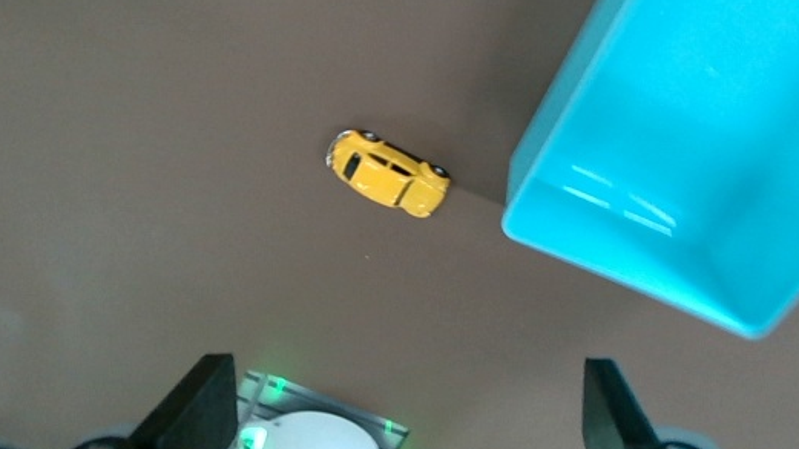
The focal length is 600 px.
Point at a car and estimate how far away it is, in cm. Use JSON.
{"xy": [388, 172], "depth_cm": 50.5}
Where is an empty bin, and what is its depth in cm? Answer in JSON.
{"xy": [727, 77], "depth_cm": 49.5}
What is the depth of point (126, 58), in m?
0.51
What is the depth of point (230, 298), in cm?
61.1
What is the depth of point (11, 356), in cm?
65.7
